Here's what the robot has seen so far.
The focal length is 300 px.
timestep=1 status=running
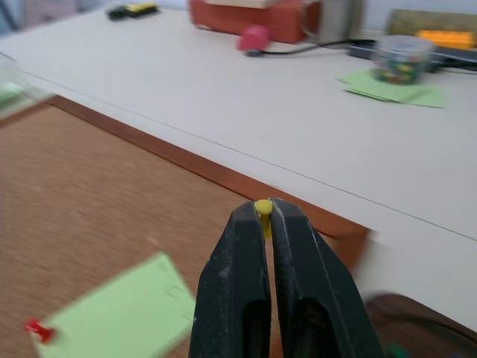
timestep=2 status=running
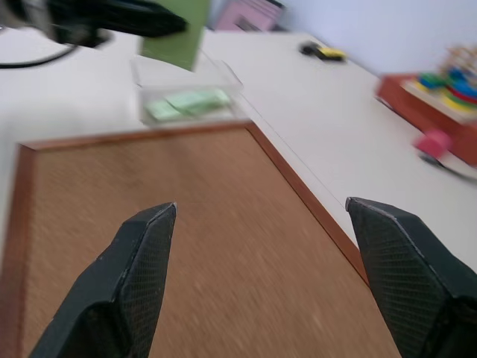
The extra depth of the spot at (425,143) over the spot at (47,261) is 24 centimeters.
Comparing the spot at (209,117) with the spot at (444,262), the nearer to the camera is the spot at (444,262).
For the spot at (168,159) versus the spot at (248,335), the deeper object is the spot at (168,159).
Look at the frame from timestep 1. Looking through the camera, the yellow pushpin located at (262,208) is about 9 centimeters away.
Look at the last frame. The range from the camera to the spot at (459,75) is 49 centimeters.
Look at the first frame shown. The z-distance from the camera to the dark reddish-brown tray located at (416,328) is 14 centimeters.
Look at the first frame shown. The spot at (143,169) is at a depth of 24 centimeters.
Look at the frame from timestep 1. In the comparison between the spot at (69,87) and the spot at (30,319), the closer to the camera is the spot at (30,319).
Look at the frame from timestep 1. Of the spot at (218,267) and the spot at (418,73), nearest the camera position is the spot at (218,267).
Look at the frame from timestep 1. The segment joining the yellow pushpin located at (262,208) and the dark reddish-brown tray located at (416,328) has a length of 11 centimeters.
